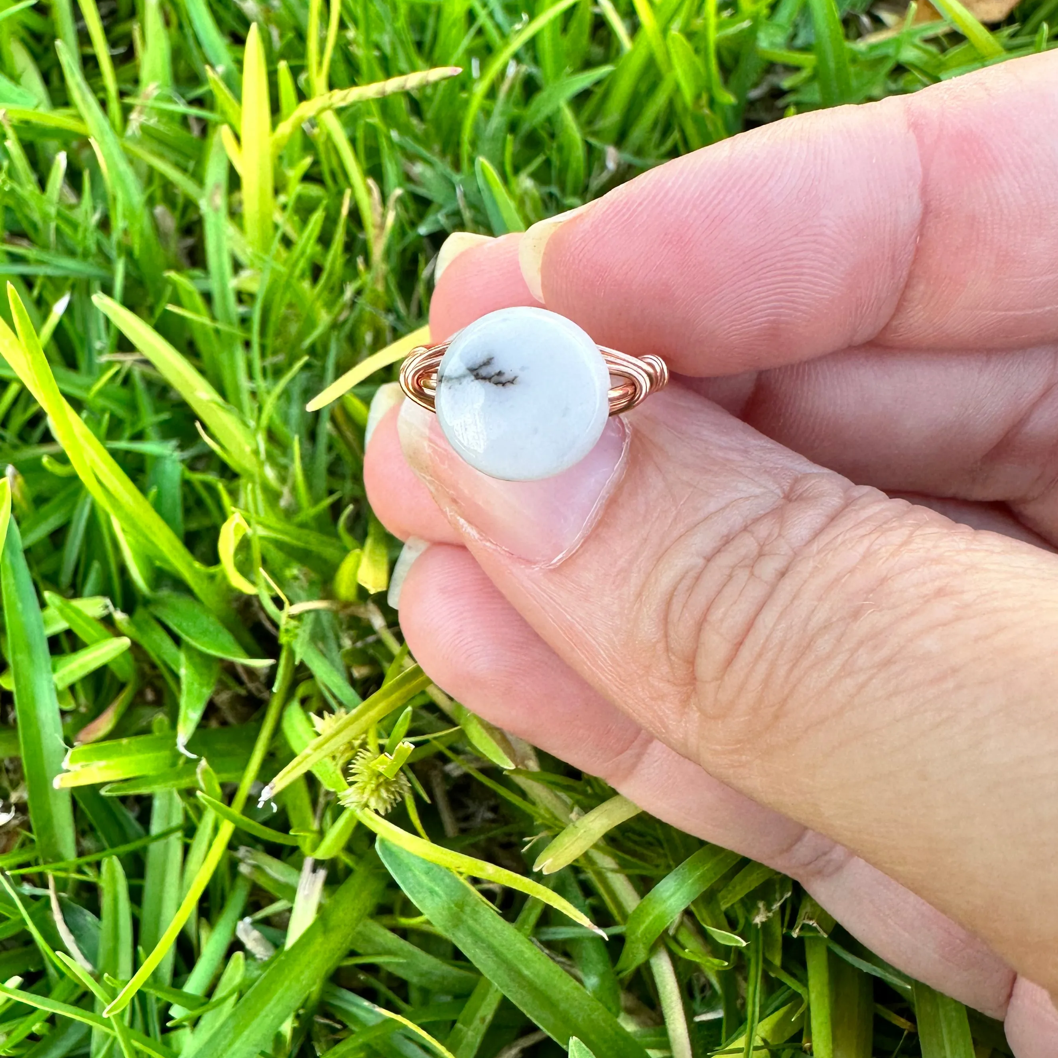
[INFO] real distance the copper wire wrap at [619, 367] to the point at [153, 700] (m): 0.060
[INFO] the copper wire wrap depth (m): 0.133
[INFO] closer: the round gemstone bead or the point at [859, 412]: round gemstone bead
